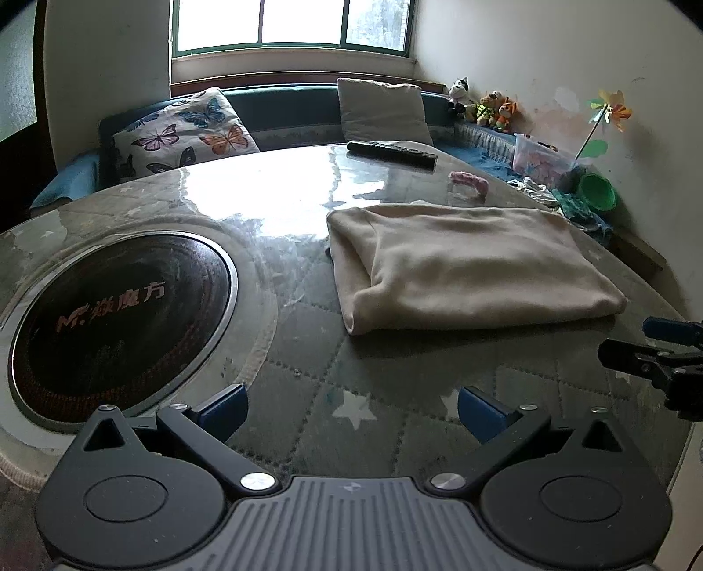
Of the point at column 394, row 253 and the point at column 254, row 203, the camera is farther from the point at column 254, row 203.
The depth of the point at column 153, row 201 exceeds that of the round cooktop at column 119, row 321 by one hundred fifty-seven millimetres.
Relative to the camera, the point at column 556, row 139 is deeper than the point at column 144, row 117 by four hundred eighteen millimetres.
